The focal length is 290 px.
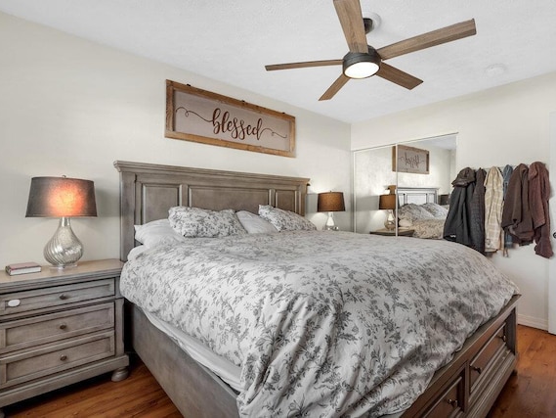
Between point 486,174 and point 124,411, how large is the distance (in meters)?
3.82

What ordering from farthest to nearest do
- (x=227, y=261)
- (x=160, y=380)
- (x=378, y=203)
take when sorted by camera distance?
(x=378, y=203), (x=160, y=380), (x=227, y=261)

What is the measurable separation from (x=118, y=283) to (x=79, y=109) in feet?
4.69

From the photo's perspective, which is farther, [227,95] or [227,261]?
[227,95]

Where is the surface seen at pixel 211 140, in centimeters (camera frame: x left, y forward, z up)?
(70, 316, 73)

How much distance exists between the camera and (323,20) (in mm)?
2112

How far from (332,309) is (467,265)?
3.86 feet

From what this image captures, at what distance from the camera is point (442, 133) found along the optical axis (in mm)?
3568

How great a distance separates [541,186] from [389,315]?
280 cm

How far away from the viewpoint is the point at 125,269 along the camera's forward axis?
203cm

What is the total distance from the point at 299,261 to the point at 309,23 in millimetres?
1809

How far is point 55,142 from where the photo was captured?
2.31 meters

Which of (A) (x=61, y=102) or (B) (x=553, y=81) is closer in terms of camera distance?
(A) (x=61, y=102)

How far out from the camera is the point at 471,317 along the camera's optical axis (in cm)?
144

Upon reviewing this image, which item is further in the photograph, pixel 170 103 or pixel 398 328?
pixel 170 103

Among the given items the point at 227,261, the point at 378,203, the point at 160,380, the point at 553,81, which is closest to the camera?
the point at 227,261

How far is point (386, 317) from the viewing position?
1045 mm

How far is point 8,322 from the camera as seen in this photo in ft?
5.70

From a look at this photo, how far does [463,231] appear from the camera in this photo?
10.5 ft

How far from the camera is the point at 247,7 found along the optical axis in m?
2.02

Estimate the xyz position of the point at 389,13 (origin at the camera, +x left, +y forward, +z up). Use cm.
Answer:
(-77, 200, 135)

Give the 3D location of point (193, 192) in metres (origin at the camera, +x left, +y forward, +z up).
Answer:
(0.82, 2.92, 0.16)

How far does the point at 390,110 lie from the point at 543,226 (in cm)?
222
